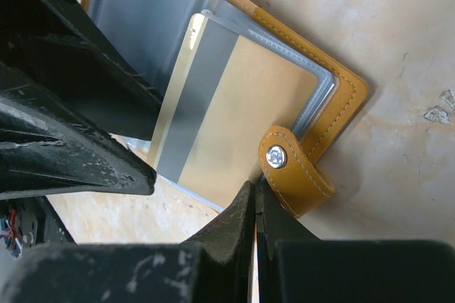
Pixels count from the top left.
If I'm looking through this camera, how far away is the snap strap @ 292,173? Roughly is fine. Tell me briefly.
=> It's roughly 5in from the lens.
I'd like the distance from the camera to the tan-gold card @ 231,116. Roughly is fine. Tell me briefly.
=> Roughly 5in.
